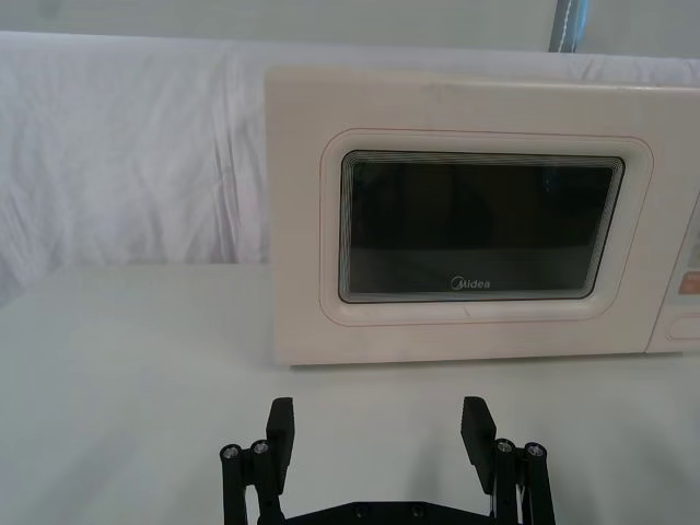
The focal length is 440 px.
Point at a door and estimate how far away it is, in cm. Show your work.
Location: (481, 235)
Edges: (340, 226), (607, 232)
Span in the image = sqrt((607 - 340)**2 + (232 - 226)**2) = 267 px
Real span ~ 22.8 cm
Depth = focal length * real span / span in the image = 440 * 22.8 / 267 = 37.6 cm
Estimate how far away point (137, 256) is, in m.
0.679
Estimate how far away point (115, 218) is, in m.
0.656
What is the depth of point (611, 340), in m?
0.405
